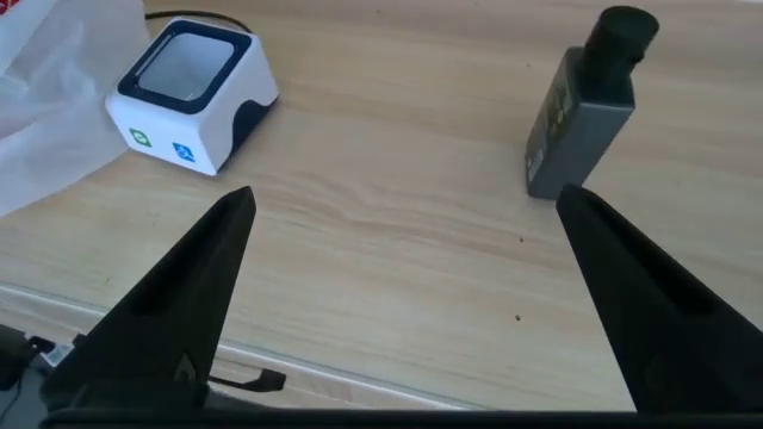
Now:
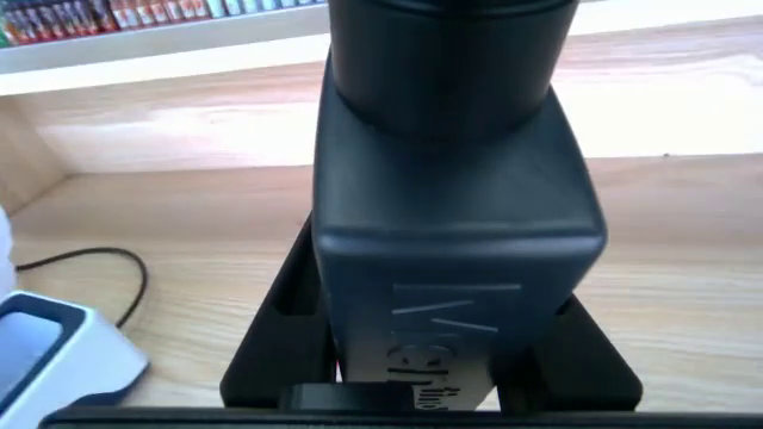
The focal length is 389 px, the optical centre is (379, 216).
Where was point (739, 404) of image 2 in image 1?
[680, 153]
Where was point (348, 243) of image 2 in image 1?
moved
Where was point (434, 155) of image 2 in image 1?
moved
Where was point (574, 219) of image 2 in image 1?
on the gripper
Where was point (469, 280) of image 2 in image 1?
on the gripper
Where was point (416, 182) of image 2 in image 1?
moved
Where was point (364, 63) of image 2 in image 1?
on the gripper
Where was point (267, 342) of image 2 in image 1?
on the gripper
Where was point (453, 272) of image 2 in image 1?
on the gripper
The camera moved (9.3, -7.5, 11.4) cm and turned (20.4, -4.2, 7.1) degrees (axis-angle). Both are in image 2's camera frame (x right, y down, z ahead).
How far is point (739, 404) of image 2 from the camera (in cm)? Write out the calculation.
Same point in image 1: (680, 153)
Lens distortion: small
With the camera's turn undone = (680, 153) rotated by (-20.4, 4.2, -7.1) degrees = (722, 252)
Shift in y = 252 - 404 = -152 px
Pixels from centre = 252 - 216 = 36 px
Depth = (focal length · move down - pixels from centre · move ahead) / shift = (389 · (-7.5) - 36 · 11.4) / (-152) = (-2917.5 - 410.4) / (-152) = -3327.9 / (-152) = 21.9 cm
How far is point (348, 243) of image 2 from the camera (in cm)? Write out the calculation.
Same point in image 1: it moved, so can't triangulate
Depth ≈ 5.2 cm
